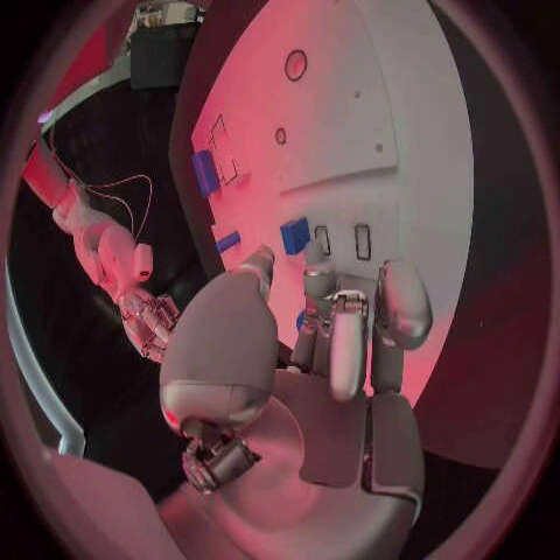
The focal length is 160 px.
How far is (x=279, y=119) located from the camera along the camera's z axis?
11.3 centimetres

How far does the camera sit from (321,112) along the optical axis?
0.09 metres

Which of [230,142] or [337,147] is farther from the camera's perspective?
[230,142]

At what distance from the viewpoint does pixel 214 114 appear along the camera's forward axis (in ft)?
0.56

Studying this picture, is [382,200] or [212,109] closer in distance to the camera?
[382,200]

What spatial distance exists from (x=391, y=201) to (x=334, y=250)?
0.193 ft

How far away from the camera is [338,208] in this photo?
11.5cm

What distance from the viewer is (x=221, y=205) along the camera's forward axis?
257mm

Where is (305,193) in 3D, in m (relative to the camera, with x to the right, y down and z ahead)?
(0.021, -0.062, 0.134)

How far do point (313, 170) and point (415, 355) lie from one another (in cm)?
16.4

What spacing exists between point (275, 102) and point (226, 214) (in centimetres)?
17.1

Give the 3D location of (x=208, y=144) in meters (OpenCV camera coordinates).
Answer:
(-0.117, -0.174, 0.206)

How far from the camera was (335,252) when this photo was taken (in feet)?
0.44

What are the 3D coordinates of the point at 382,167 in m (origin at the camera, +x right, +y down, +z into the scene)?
(0.064, -0.057, 0.080)

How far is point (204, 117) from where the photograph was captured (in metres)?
0.19

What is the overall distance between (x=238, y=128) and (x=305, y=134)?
3.65 inches

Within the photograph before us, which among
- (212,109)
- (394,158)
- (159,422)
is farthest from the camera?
(159,422)

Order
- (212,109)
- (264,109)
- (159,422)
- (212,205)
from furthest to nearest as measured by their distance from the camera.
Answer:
1. (159,422)
2. (212,205)
3. (212,109)
4. (264,109)

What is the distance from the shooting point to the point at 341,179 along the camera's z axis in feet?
0.35

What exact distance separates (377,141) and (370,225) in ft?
0.15

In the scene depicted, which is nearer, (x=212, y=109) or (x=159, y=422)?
(x=212, y=109)

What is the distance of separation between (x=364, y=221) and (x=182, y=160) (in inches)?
17.07

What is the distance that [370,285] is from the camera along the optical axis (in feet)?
0.40
